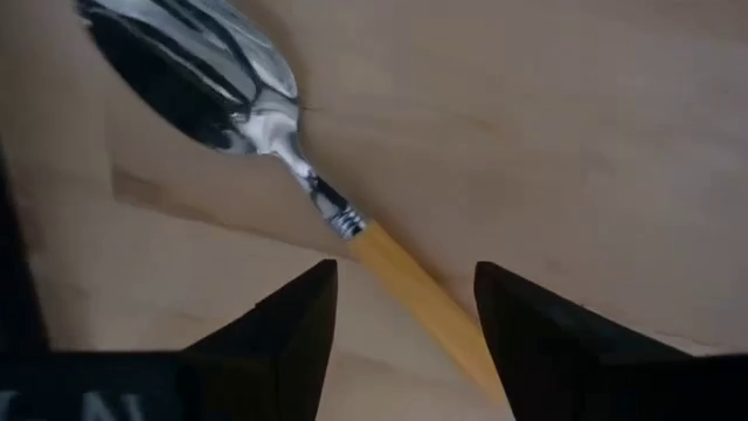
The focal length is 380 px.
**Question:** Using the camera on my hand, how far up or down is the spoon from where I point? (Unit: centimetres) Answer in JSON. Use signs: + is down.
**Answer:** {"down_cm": -6.3}

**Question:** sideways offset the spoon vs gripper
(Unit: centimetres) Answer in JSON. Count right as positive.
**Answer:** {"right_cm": -6.6}

